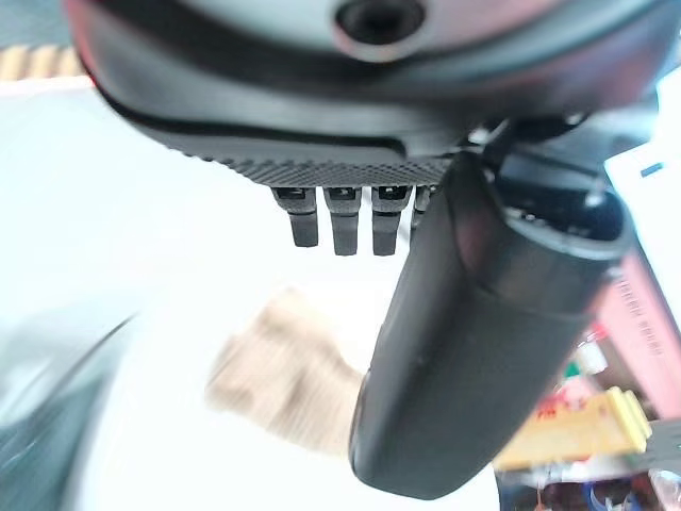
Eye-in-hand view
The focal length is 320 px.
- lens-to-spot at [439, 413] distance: 9.1 cm
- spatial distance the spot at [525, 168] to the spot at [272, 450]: 28.1 cm
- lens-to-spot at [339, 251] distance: 15.7 cm
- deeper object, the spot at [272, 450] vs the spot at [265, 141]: The spot at [272, 450]
